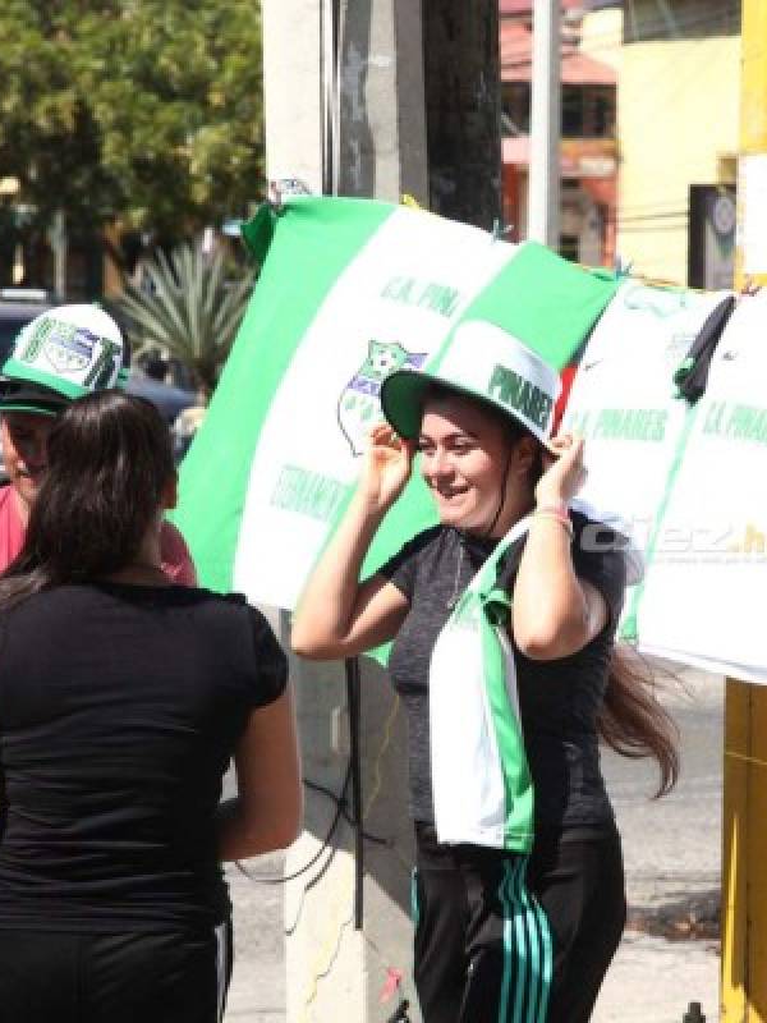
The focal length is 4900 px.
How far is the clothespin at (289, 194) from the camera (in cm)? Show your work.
Endpoints: (267, 197), (312, 189)
Actual span ≈ 10.9 cm
Span in pixels = √((312 − 267)² + (197 − 189)²) = 46 px
Depth = focal length × actual span ÷ span in pixels = 4900 × 10.9 ÷ 46 = 1161.1 cm
